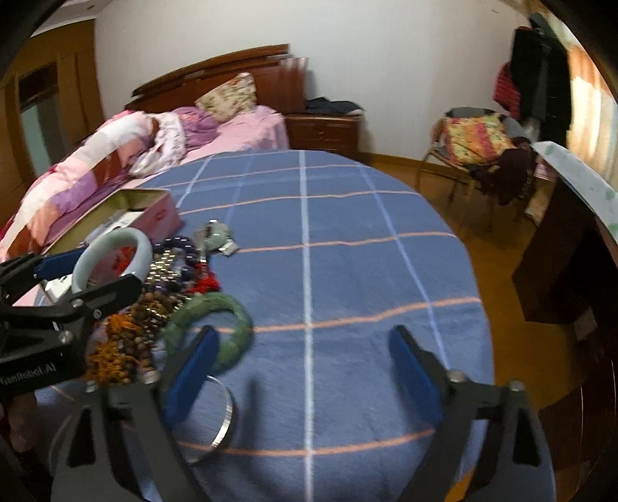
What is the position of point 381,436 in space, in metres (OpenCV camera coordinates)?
(0.044, 0.094, 0.099)

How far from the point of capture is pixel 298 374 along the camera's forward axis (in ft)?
0.450

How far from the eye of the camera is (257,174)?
343 millimetres

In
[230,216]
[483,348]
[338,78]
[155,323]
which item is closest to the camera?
[483,348]

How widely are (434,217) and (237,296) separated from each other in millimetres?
230

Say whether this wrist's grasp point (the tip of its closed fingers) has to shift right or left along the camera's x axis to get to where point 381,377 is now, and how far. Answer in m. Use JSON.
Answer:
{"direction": "right", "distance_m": 0.048}

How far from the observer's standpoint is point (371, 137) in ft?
5.716

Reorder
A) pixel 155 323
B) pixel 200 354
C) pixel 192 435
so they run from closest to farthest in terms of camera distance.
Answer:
pixel 200 354
pixel 192 435
pixel 155 323

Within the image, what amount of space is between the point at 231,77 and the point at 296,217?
1.856 meters

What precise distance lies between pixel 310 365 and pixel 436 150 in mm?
1363

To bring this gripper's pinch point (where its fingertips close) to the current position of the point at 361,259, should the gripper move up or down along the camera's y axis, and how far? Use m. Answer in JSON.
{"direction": "up", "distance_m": 0.041}

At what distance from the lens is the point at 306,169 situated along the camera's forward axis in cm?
34.3

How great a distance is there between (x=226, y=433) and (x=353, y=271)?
0.155 meters

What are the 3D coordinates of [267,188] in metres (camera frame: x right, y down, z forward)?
(-0.047, -0.103, 0.310)

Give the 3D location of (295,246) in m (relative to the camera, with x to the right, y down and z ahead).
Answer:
(-0.005, -0.017, 0.224)

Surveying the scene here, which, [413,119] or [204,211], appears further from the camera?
[413,119]

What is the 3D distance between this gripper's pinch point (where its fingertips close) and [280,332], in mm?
37

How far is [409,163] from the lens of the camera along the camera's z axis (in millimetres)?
1797

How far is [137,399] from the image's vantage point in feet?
0.176

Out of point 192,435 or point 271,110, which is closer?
point 192,435

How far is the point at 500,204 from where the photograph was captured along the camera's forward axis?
0.820 metres

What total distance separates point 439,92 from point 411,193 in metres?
1.905

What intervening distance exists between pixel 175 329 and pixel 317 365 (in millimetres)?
108

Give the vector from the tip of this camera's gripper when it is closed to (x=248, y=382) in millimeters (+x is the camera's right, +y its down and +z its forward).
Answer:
(-34, 38, 5)

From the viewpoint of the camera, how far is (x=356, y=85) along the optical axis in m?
1.450

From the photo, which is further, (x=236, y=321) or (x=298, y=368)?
(x=236, y=321)

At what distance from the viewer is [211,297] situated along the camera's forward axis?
17.6 centimetres
